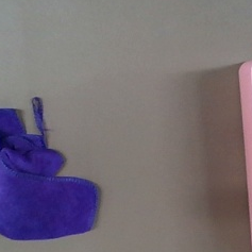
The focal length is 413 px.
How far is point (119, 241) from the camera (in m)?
0.534
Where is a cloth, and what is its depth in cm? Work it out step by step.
Pixel: (28, 186)
Opposite edges: (7, 109), (37, 239)
Size in the image = sqrt((37 - 7)**2 + (239 - 109)**2) = 133 px
Real size ~ 16.9 cm
Distance from the camera = focal length * real size / size in the image = 413 * 16.9 / 133 = 52.5 cm
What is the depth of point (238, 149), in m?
0.497
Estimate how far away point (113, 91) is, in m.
0.486
